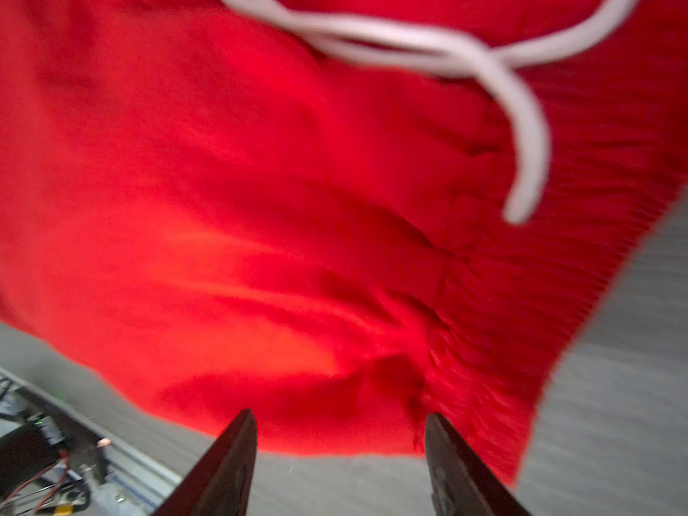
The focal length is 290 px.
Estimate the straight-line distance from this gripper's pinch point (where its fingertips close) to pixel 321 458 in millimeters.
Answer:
118

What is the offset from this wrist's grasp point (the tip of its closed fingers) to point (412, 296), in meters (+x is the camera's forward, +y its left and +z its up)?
(0.030, -0.031, 0.036)

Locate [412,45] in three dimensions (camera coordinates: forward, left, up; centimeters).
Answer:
(9.2, -2.1, 6.3)

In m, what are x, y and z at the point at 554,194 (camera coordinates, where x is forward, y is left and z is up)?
(0.096, -0.069, 0.020)

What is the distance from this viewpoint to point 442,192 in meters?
0.105

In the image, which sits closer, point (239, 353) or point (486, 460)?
point (486, 460)

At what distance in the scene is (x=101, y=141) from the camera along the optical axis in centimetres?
13.7

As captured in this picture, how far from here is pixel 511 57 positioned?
0.276 feet

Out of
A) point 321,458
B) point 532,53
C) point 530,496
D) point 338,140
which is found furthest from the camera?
point 321,458

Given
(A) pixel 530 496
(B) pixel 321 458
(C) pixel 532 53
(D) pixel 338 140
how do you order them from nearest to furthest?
(C) pixel 532 53
(D) pixel 338 140
(A) pixel 530 496
(B) pixel 321 458

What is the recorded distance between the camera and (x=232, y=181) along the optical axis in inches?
4.60

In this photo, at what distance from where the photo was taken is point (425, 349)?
0.412 feet

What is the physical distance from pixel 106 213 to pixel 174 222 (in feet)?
0.175

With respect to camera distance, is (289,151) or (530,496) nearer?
(289,151)

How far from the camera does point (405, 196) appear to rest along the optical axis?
0.106 metres

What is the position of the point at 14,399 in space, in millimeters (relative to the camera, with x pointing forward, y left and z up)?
(400, 463, -186)

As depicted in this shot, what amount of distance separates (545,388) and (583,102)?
102mm

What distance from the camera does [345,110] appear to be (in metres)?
0.100

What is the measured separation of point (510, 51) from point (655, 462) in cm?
15.0

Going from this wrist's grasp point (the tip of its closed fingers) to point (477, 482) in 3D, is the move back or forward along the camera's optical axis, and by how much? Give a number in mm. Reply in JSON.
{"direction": "back", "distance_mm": 30}

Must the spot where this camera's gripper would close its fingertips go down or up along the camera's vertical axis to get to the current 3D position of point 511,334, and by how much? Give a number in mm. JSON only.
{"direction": "up", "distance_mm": 23}

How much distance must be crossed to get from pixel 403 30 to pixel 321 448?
17.0cm

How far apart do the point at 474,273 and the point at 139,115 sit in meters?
0.152

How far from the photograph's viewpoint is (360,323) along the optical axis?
128 millimetres

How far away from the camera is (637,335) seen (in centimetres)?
10.5

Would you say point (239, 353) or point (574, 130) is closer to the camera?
point (574, 130)

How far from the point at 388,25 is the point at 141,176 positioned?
0.118 metres
